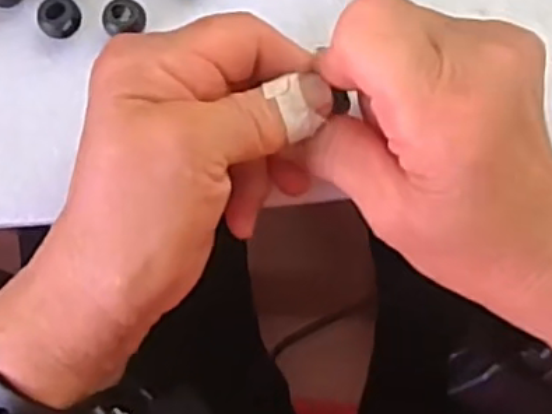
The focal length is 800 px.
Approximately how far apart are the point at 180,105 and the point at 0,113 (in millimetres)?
110

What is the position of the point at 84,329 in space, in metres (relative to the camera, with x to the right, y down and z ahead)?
(-0.062, 0.039, 0.259)

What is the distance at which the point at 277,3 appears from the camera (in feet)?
1.115

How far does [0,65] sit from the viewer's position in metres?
0.334

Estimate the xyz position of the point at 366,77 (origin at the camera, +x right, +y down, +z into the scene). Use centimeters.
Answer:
(2.8, -4.0, 24.3)

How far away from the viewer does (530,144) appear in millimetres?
250

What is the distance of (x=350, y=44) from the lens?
0.244 m

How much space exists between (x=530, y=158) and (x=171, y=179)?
0.112 metres

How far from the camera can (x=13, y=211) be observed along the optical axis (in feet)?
1.065

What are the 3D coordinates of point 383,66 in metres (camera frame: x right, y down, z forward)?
(0.032, -0.043, 0.239)

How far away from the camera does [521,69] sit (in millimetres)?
245

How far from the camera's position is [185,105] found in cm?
25.6

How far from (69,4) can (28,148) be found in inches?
2.45

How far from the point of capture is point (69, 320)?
10.17 inches

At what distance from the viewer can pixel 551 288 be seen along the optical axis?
26.4cm
